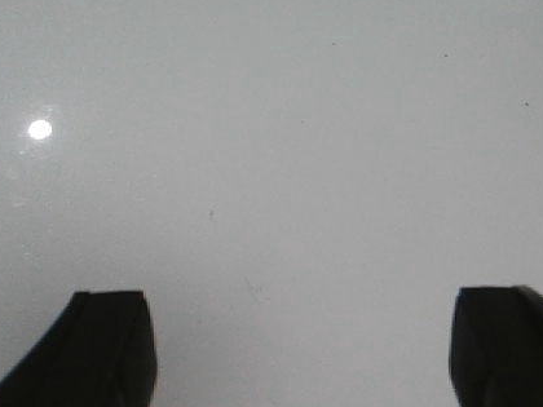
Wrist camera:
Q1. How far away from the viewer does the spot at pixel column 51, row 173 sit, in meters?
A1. It's roughly 0.447 m from the lens.

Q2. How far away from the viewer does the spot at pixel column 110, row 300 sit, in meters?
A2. It's roughly 0.110 m from the lens.

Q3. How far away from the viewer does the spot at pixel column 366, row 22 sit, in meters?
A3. It's roughly 0.540 m from the lens.

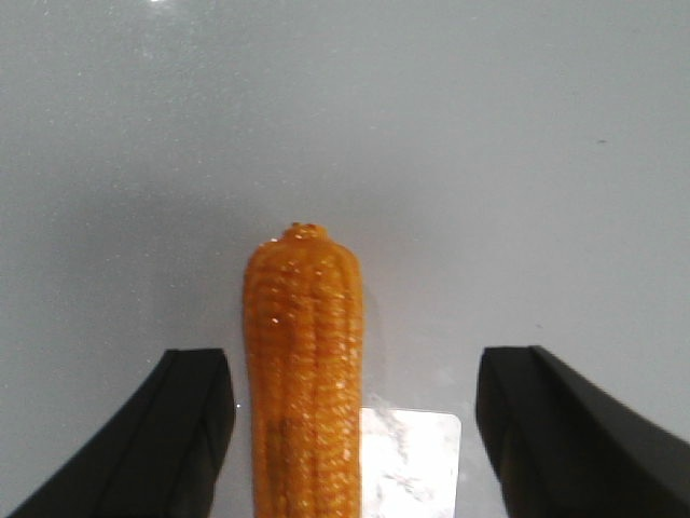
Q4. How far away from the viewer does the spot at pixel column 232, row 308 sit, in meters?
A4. It's roughly 0.210 m from the lens.

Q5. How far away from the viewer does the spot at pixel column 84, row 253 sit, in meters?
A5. It's roughly 0.208 m from the lens.

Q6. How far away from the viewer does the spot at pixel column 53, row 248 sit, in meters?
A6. It's roughly 0.207 m from the lens.

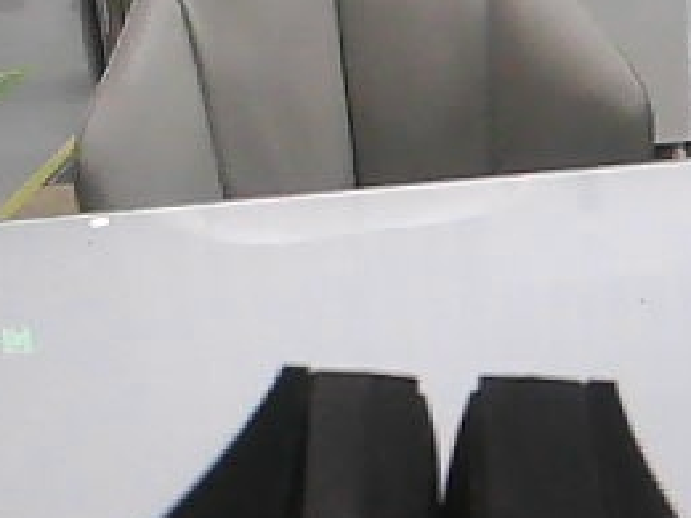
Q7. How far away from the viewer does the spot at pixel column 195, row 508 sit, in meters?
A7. It's roughly 0.094 m from the lens.

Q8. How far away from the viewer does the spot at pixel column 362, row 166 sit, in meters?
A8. It's roughly 1.196 m from the lens.

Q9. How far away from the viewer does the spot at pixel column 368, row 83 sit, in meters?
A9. It's roughly 1.179 m from the lens.

